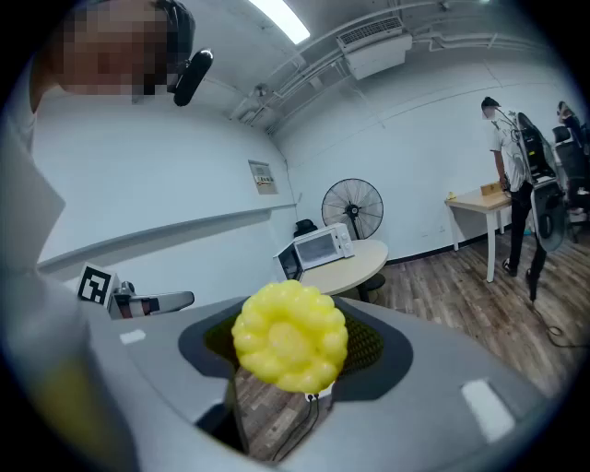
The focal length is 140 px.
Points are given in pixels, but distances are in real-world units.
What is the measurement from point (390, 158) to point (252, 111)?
220.0 cm

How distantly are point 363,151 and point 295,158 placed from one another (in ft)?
3.862

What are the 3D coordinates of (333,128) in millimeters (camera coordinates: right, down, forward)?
(608, -1658, 1880)

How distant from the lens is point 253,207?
166.5 centimetres

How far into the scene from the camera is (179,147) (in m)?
1.031

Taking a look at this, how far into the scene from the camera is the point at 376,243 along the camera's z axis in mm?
1041

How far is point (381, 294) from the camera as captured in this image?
1.411m

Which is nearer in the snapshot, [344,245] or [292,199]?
[344,245]

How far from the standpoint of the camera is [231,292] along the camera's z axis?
1322 millimetres

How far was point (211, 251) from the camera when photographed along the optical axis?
1273mm

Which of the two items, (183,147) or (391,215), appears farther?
(391,215)

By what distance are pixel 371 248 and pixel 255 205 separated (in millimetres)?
1384

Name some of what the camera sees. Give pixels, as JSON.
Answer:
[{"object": "light desk", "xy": [479, 198]}, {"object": "standing person", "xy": [504, 147]}]

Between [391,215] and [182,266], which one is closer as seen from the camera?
[182,266]

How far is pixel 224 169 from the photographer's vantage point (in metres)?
1.443

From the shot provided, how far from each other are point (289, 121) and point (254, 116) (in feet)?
2.204

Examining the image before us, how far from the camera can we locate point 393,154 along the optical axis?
5.144 feet

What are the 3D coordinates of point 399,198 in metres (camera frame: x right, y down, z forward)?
(1.486, -0.481, 1.683)
